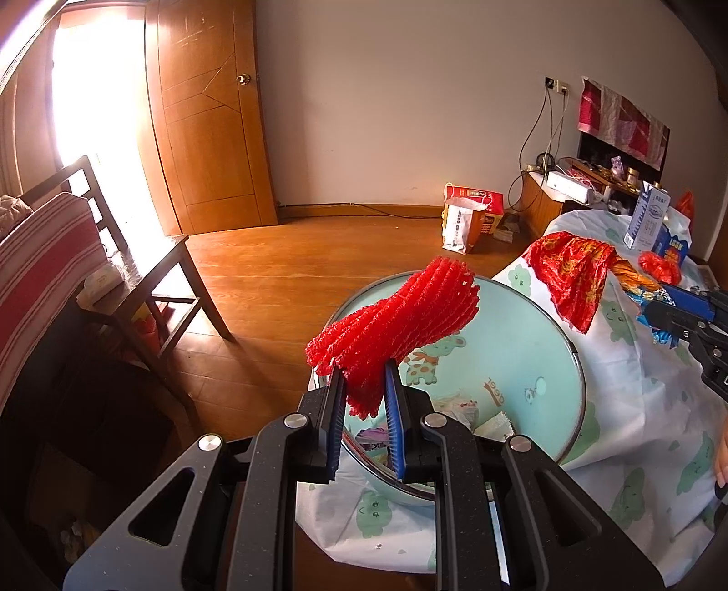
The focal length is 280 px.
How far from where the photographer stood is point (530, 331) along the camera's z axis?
247 mm

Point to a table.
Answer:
(636, 408)

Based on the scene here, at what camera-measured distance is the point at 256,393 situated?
0.829 meters

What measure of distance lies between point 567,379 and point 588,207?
1.370m

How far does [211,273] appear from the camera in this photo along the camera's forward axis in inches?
53.57

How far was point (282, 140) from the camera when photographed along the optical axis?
1447 millimetres

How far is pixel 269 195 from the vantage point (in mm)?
1574

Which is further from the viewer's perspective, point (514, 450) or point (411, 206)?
point (411, 206)

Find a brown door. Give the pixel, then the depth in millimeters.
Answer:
[204, 113], 1181 millimeters

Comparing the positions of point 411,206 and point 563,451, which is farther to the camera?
point 411,206

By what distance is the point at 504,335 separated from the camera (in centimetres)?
27.7

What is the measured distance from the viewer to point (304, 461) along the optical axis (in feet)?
0.219

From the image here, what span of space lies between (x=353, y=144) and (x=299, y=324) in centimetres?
109.8

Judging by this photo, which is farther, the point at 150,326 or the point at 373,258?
the point at 373,258

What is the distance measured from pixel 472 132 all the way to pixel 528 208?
579mm

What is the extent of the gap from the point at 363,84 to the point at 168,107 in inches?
47.92

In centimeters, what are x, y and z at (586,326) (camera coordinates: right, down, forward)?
(14.8, 1.8, 14.4)

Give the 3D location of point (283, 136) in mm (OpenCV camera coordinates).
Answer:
(-487, -973, 1433)

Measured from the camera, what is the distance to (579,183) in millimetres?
1045
